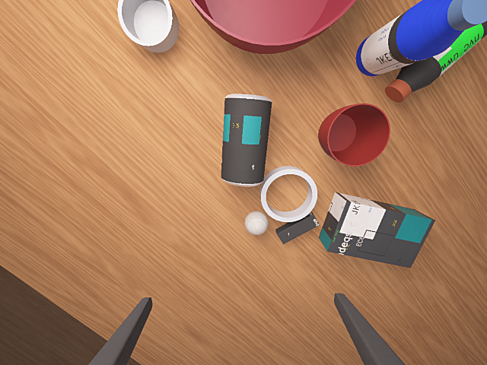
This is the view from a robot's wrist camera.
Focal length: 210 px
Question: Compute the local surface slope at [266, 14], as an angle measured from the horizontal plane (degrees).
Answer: 0 degrees

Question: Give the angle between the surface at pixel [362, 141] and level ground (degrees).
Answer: 77 degrees

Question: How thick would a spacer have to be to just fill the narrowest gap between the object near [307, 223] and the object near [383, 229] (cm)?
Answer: 1.4 cm

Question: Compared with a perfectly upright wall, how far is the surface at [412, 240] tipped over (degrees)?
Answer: 90 degrees

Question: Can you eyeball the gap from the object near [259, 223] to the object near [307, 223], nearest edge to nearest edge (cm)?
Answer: 2.2 cm

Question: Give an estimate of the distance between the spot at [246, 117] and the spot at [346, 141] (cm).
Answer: 17.8 cm

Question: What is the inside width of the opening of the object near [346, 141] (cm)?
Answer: 7.7 cm

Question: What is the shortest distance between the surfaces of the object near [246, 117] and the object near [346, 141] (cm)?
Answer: 7.4 cm

